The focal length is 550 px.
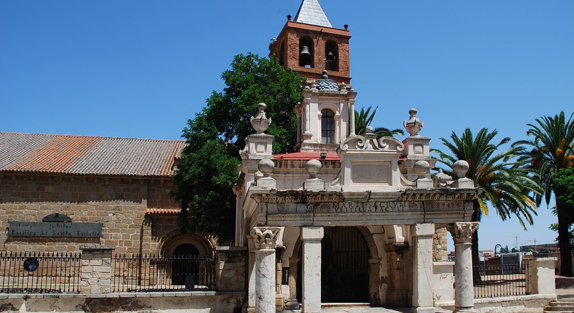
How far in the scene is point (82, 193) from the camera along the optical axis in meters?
28.0

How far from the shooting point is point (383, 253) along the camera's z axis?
15.0 m

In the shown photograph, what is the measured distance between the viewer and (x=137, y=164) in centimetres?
2948

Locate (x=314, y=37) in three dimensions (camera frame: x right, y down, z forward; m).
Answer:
(1.78, -7.81, 36.00)

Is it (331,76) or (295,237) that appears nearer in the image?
(295,237)

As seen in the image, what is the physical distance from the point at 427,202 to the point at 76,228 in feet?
67.3

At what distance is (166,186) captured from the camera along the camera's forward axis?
28578 mm

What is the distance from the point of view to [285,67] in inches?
1366

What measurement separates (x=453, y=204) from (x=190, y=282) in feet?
42.2

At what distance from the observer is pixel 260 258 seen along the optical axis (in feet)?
37.5

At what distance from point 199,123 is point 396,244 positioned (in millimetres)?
11123

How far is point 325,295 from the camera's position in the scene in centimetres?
1545

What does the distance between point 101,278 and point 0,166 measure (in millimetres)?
15840

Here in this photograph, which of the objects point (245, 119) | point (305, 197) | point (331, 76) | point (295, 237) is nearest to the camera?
point (305, 197)

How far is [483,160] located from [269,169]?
14.2 m

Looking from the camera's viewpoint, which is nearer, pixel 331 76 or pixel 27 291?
pixel 27 291

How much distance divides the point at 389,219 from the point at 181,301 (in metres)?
6.15

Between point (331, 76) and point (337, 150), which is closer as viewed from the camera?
point (337, 150)

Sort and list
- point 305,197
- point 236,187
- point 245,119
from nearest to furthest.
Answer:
point 305,197, point 236,187, point 245,119

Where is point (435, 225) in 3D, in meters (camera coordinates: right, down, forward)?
(3.38, 1.57, 12.53)

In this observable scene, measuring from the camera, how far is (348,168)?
1207 cm

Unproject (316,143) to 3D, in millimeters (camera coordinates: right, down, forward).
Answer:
(926, -418, 17422)

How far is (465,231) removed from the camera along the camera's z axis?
39.4ft
